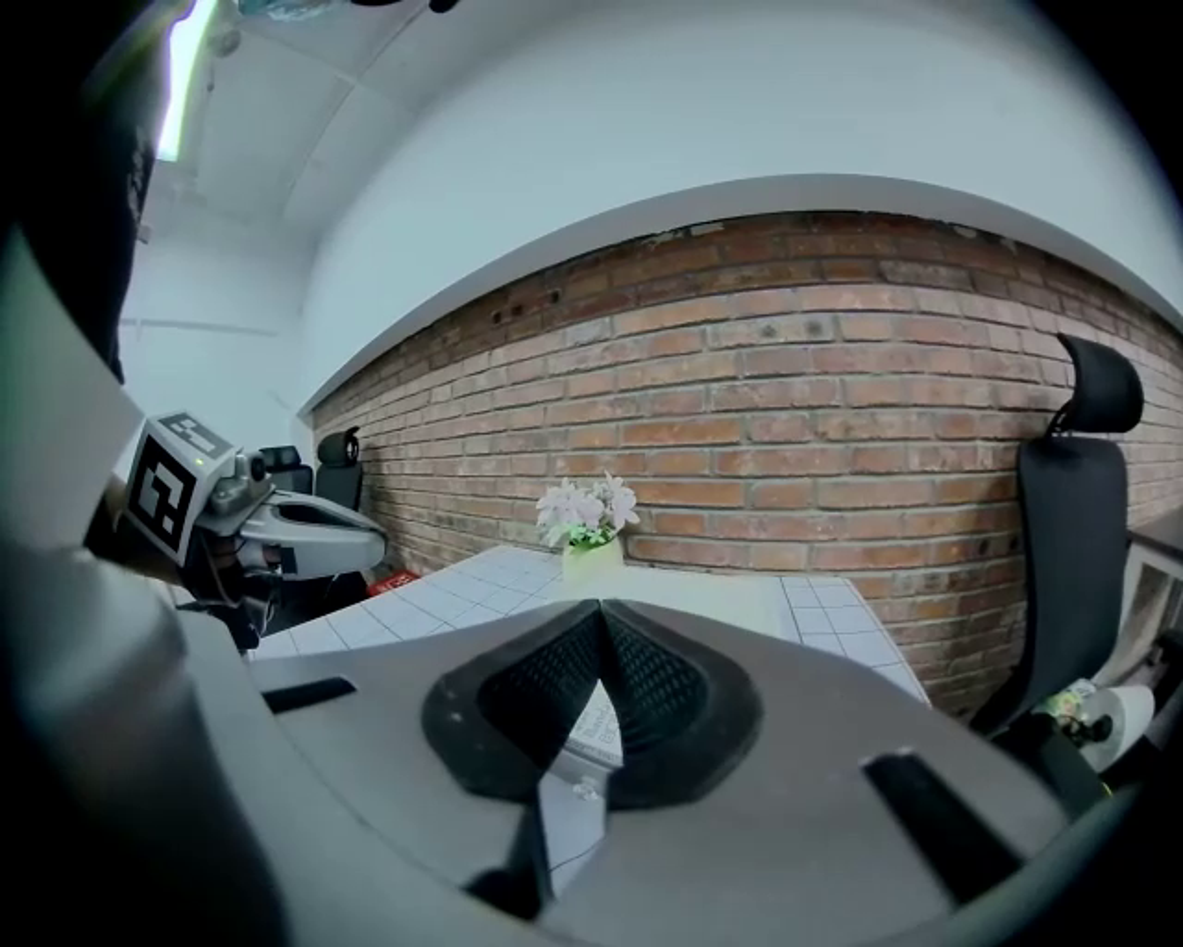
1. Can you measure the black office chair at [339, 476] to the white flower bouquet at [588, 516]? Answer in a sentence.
The distance of the black office chair at [339, 476] from the white flower bouquet at [588, 516] is about 1257 millimetres.
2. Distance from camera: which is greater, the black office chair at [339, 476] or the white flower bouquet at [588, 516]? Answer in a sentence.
Comparing the black office chair at [339, 476] with the white flower bouquet at [588, 516], the object at greater depth is the black office chair.
